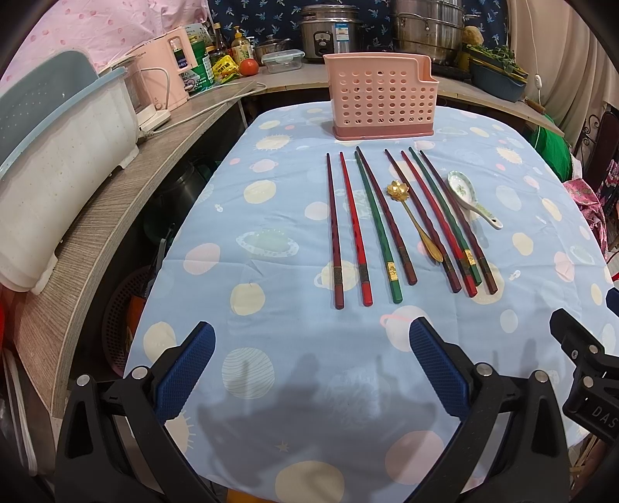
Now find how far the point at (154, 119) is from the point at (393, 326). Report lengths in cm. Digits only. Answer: 60.3
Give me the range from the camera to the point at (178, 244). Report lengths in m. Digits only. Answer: 0.277
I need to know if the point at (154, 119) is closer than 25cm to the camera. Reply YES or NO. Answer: NO
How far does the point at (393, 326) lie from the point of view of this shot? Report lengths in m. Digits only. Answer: 0.185
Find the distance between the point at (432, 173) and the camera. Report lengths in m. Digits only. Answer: 0.290
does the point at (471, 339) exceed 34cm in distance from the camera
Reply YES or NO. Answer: NO
